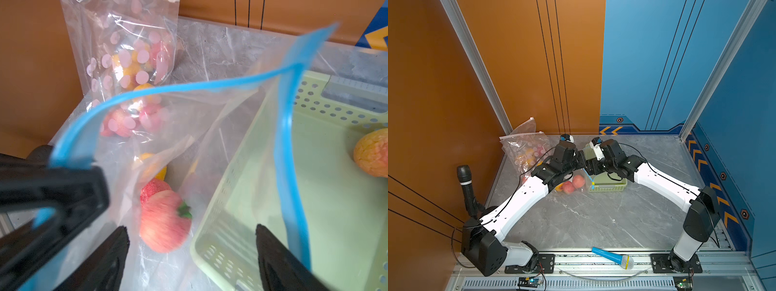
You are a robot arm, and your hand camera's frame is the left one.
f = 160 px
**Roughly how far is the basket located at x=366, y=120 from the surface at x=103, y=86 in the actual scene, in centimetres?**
My estimate is 47 cm.

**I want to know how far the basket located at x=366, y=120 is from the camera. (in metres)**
0.25 m or so.

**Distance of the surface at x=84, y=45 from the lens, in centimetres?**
Looks like 35 cm.

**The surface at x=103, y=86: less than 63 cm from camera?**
yes

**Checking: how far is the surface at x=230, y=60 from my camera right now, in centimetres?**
Estimated at 39 cm.

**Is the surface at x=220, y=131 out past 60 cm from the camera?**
no

